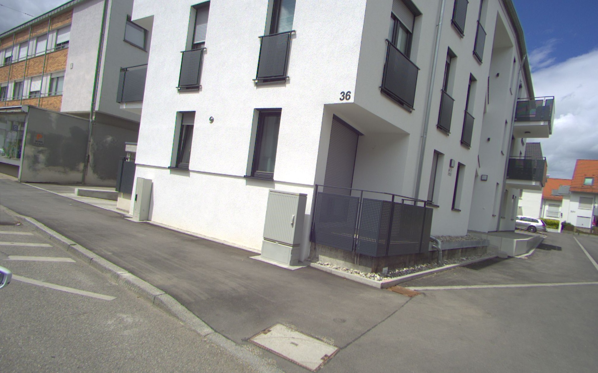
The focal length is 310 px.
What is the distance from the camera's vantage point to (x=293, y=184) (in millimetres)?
6578

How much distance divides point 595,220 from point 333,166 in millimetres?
53613

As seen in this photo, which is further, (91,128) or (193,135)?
(91,128)

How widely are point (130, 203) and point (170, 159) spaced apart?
259 cm

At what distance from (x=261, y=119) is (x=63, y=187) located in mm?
12335

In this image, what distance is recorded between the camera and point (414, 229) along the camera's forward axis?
658 centimetres

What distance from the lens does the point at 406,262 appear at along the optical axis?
6.64m

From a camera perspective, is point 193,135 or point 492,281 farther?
point 193,135

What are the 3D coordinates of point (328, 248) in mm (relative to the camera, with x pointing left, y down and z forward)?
(-575, 1052, 6220)

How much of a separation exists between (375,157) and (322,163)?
7.78 ft

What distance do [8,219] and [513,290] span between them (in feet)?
38.6

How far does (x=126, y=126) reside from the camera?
694 inches

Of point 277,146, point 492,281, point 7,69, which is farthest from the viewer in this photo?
point 7,69

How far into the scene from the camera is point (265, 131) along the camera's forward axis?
25.0 ft

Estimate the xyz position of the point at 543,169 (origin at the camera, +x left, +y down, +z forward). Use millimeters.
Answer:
(-11919, -1190, 15092)

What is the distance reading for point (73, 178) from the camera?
15.7m

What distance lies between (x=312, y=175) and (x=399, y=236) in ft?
6.88

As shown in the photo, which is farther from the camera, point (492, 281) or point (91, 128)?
point (91, 128)

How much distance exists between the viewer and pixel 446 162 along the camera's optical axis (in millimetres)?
9540

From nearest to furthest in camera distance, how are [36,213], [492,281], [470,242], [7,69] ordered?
[492,281]
[36,213]
[470,242]
[7,69]

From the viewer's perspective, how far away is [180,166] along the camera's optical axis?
29.0 ft

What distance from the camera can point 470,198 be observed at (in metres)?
11.6

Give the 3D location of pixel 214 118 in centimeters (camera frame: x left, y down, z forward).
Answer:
(220, -188, 787)
